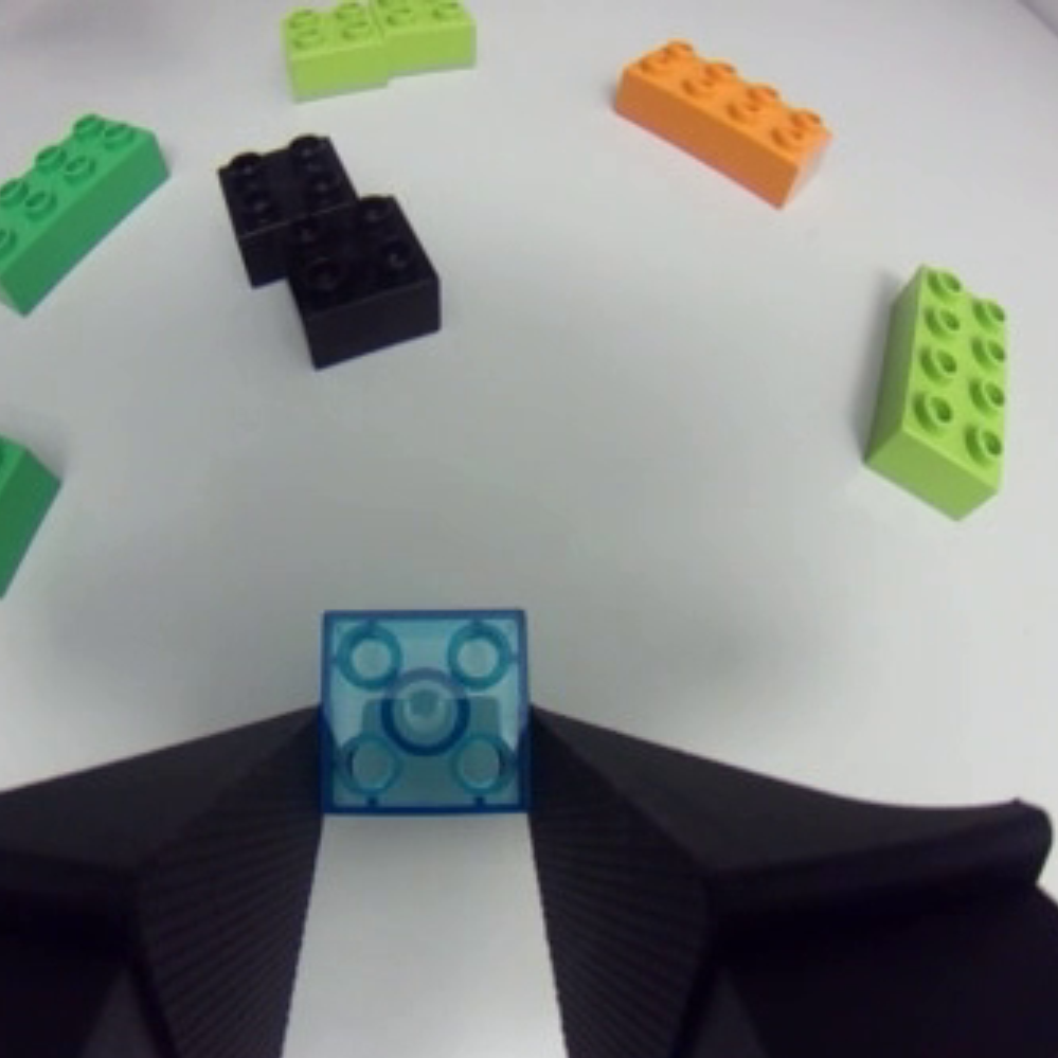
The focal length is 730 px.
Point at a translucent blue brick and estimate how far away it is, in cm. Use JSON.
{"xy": [424, 668], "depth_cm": 10.8}
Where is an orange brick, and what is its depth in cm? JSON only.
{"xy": [713, 112], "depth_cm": 17.7}
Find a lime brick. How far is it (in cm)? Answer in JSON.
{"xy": [942, 411], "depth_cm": 13.7}
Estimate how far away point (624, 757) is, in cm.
7.5
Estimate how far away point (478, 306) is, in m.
0.171
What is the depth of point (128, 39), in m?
0.234
